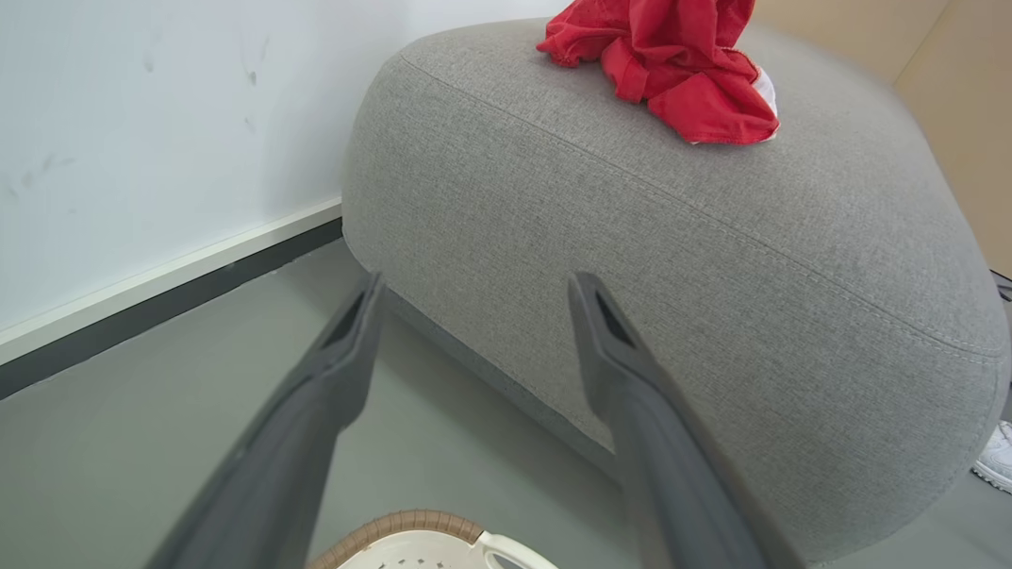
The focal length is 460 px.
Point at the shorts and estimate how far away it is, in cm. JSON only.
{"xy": [671, 53], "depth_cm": 31.4}
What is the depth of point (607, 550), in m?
0.429
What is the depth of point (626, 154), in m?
0.325
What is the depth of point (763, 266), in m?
0.289
